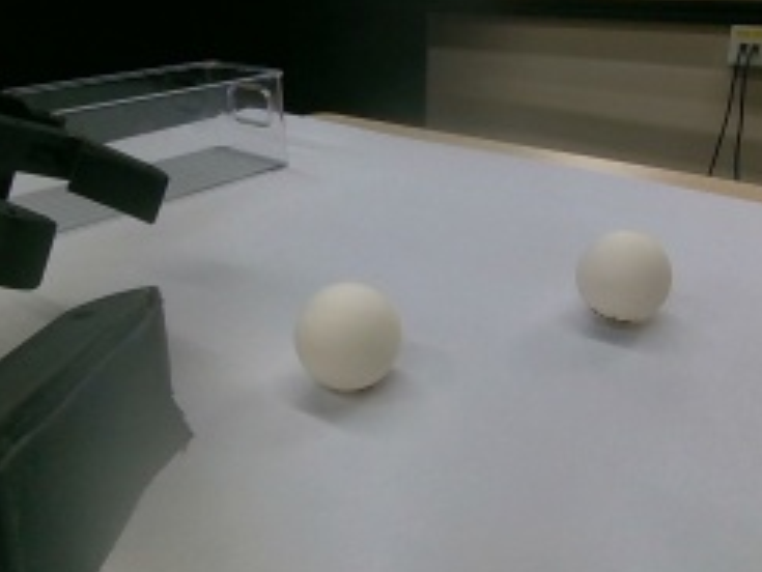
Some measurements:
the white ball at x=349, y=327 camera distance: 9 inches
